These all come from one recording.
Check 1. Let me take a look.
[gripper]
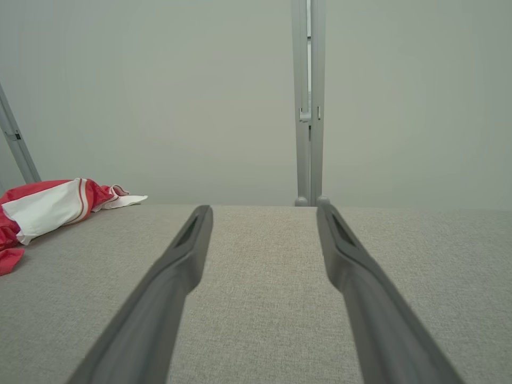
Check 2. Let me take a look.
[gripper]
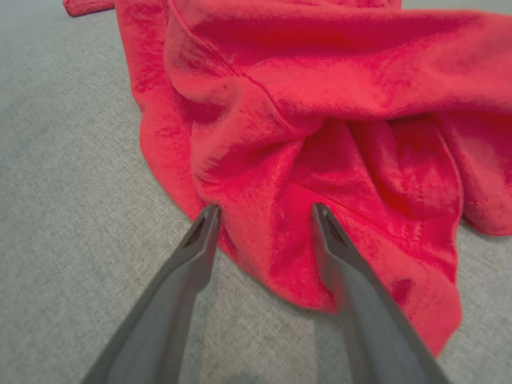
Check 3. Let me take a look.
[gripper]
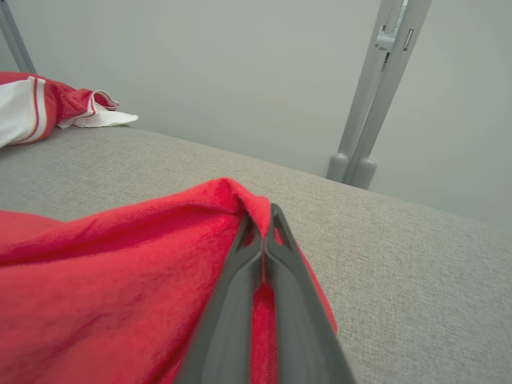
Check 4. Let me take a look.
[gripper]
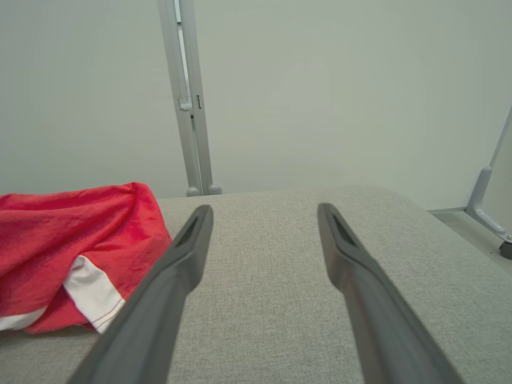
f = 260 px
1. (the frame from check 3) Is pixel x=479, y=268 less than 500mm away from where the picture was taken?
yes
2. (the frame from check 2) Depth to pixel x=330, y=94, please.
90mm
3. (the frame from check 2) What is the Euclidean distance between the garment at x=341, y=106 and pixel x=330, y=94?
6mm
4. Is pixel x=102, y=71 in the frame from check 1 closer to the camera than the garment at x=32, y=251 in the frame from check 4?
no
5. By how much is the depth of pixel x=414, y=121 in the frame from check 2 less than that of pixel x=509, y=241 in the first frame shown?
243mm
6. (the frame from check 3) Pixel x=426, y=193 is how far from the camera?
613mm
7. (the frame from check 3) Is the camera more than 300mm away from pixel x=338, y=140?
yes
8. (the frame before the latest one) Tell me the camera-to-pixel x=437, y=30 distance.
431mm
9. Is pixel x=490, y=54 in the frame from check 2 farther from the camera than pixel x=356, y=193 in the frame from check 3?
no
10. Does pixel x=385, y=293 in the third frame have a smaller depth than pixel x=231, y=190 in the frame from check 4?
yes
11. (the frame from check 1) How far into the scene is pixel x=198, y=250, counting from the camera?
90mm
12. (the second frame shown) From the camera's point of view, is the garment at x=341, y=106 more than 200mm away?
no
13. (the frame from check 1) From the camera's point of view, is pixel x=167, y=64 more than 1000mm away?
no
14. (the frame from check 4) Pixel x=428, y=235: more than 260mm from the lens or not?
yes
